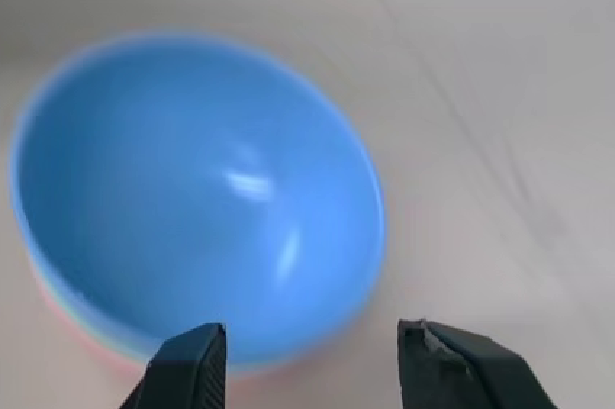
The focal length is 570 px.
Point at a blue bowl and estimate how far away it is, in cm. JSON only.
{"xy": [192, 187], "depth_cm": 26.4}
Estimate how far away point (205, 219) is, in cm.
26.5
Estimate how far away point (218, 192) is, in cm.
26.9
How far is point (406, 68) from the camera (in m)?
0.408
